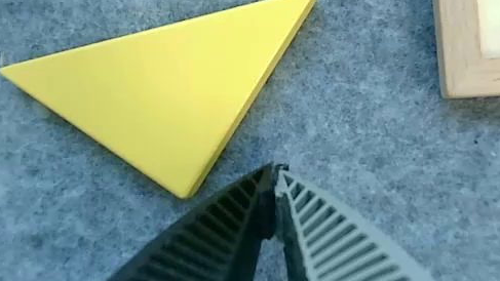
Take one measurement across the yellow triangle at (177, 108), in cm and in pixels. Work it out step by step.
Physical size ≈ 4.4 cm
Edge pixels: (157, 28), (198, 187)
Size in pixels = sqrt((198 - 157)^2 + (187 - 28)^2) = 164 px
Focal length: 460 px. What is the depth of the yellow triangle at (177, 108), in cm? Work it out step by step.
Distance from the camera = focal length * physical size / size in pixels = 460 * 4.4 / 164 = 12.3 cm
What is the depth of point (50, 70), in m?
0.129
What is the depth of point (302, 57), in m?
0.130
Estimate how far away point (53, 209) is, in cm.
13.5
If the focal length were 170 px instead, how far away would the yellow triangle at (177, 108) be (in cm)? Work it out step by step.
Distance from the camera = focal length * physical size / size in pixels = 170 * 4.4 / 164 = 4.6 cm
